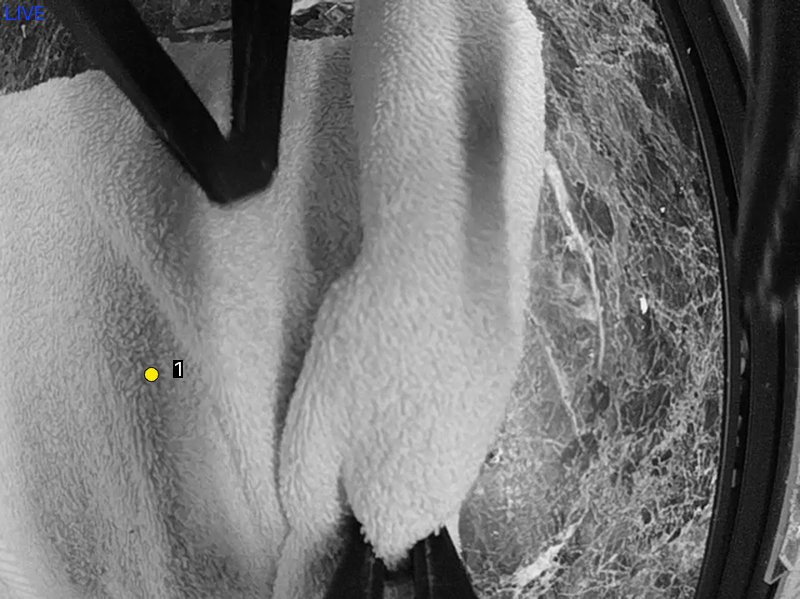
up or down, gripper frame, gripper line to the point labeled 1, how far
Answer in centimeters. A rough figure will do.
4 centimeters up
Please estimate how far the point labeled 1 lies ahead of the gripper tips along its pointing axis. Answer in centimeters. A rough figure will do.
About 1 centimeter
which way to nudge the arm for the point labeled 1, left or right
Left
